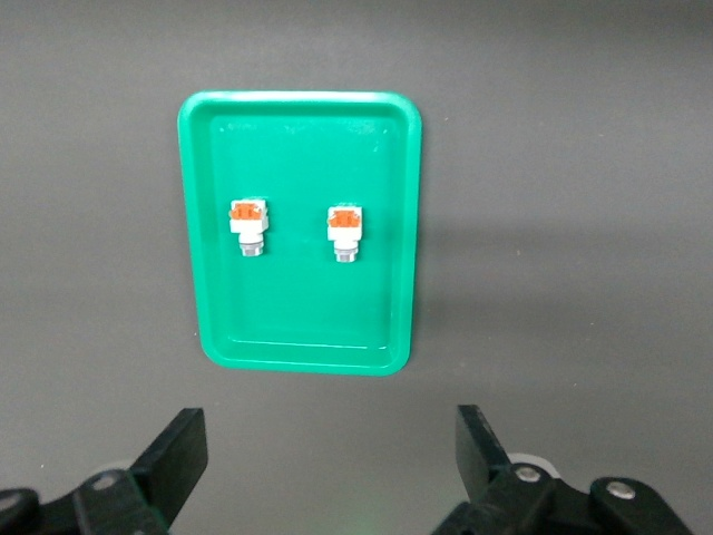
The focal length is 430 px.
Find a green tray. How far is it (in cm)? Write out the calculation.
Pixel: (287, 309)
Endpoints: (295, 370), (300, 91)
Span in the image = √((300 − 295)² + (370 − 91)²) = 279 px
Actual span ≈ 33.1 cm
Distance = focal length × actual span ÷ span in the image = 430 × 33.1 ÷ 279 = 51.0 cm
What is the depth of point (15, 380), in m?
0.62
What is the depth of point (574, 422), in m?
0.57
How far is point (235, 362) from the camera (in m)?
0.56
